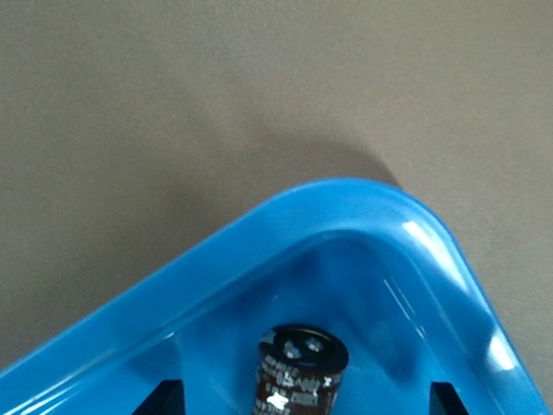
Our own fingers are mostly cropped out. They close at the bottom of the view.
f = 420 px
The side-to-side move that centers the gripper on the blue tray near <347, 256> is 1.5 centimeters right.
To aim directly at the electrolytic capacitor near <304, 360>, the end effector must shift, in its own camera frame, up.
